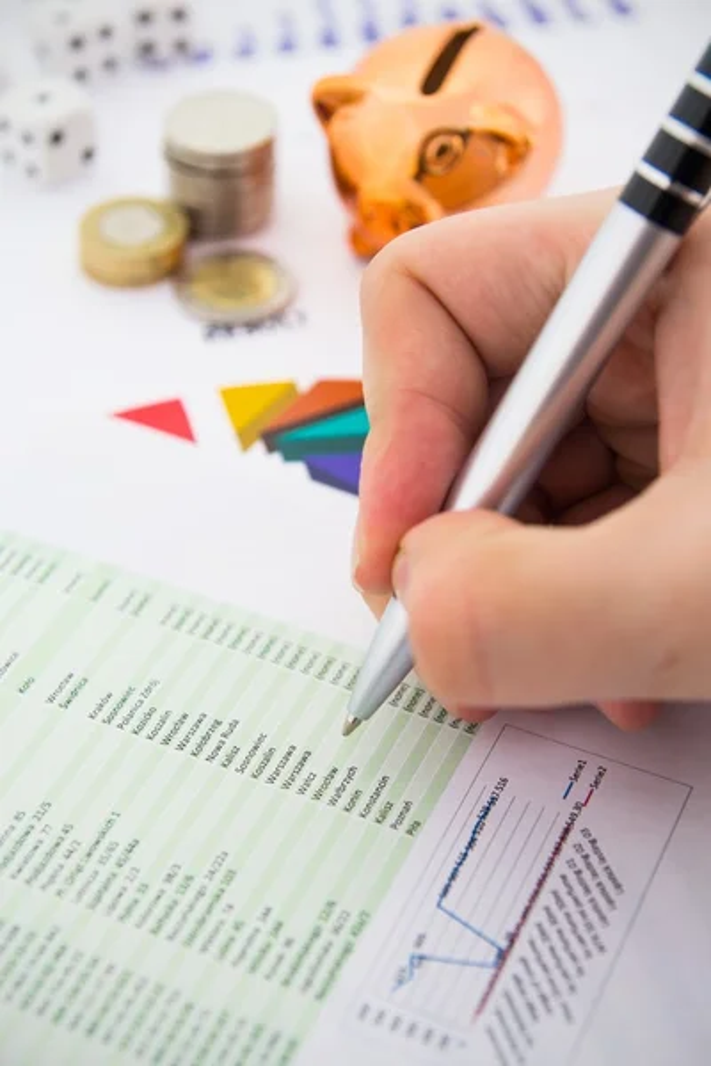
Operator: Say whether the silver coin at (233, 285) is located less than 24 in from the camera that shot this. (yes/no)
Robot: Yes.
Operator: Depth check: is the pen barrel at (564, 363) in front of the piggy bank from the camera's point of view? (yes/no)
Robot: Yes.
Operator: How far from the camera would you say the point at (79, 713) is in inches? Tell me briefly.
Robot: Roughly 13.7 in from the viewpoint.
